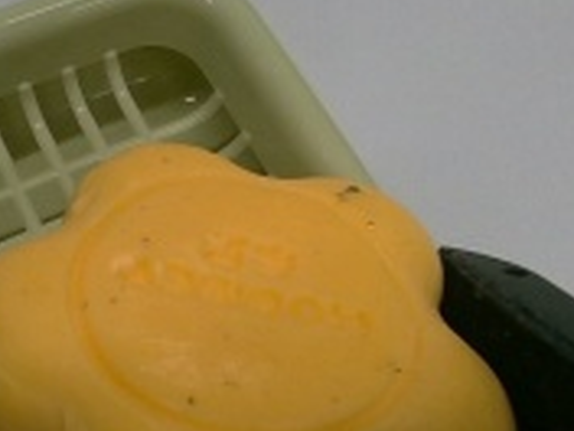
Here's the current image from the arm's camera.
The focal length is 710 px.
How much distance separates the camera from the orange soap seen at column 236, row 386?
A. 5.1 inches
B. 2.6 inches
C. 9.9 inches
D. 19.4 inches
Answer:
B.
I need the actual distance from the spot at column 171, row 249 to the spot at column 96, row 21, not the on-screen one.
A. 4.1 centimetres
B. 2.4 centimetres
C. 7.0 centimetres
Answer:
C.
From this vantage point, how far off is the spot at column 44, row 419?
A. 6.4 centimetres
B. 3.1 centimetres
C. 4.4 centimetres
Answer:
A.
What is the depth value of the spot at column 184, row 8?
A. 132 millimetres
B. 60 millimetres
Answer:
A.
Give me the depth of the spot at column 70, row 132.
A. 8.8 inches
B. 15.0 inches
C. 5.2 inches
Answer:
C.
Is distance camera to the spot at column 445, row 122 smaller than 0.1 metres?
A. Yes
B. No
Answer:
B.
